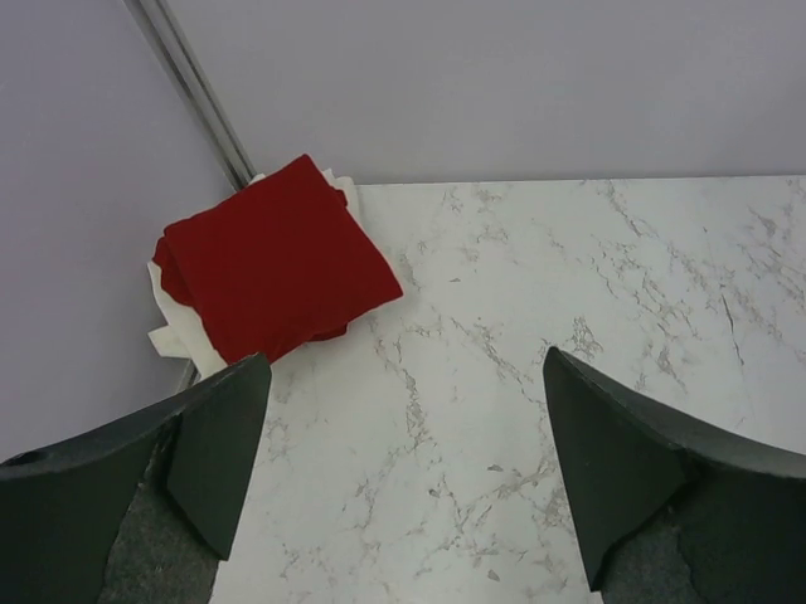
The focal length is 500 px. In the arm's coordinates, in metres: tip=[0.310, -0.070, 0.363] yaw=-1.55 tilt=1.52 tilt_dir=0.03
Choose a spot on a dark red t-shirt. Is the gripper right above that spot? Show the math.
Dark red t-shirt: pixel (271, 259)
Where the gripper would land: (462, 562)
Gap right in the picture: about -0.175 m
Gap up in the picture: about 0.270 m
Picture right, in the arm's axes = (cos(yaw), sin(yaw)) = (cos(-1.55), sin(-1.55)) = (0.021, -1.000)
Picture up, in the arm's axes = (-sin(yaw), cos(yaw)) = (1.000, 0.021)
Move = gap right * picture right + gap up * picture up = -0.175 * (0.021, -1.000) + 0.270 * (1.000, 0.021) = (0.266, 0.181) m
New position = tip + move = (0.310, -0.070) + (0.266, 0.181) = (0.576, 0.111) m
Length of the move = sqrt(0.266^2 + 0.181^2) = 0.322 m
Lined up (within 0.02 m)? 0.322 >= 0.02, so no
